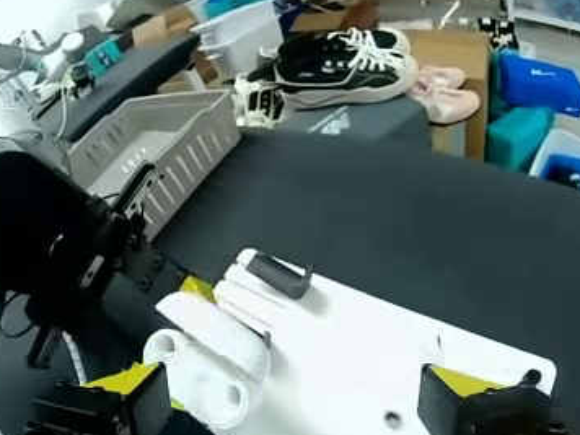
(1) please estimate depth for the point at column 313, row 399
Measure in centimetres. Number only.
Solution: 22.2
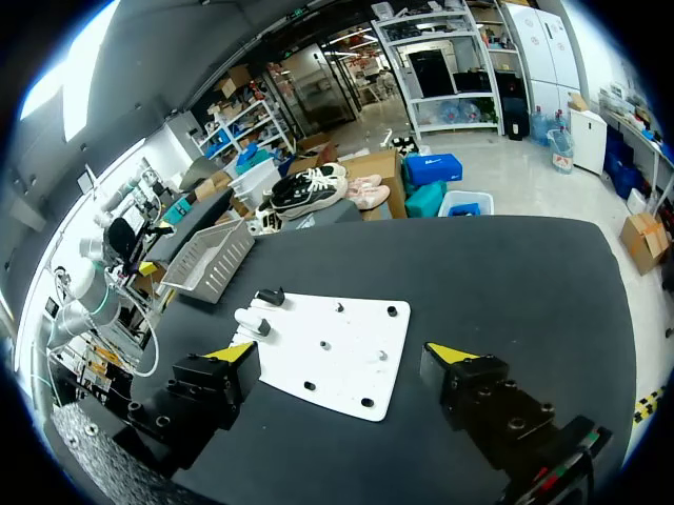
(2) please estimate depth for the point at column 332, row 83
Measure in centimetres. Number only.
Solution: 386.1
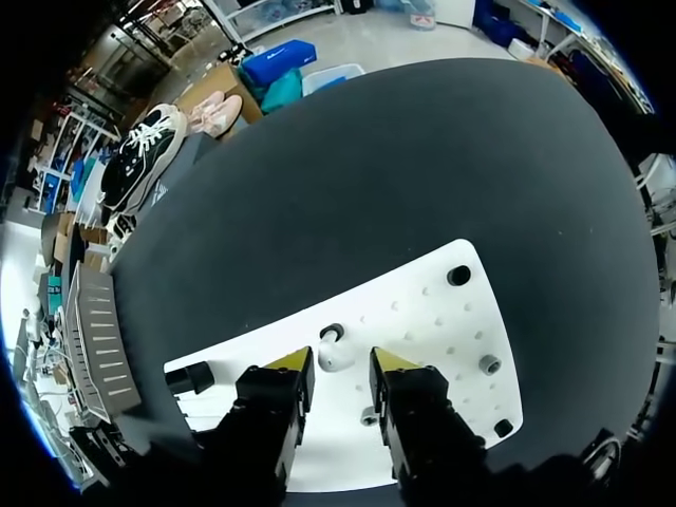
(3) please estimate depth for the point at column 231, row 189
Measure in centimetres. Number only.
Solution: 17.1
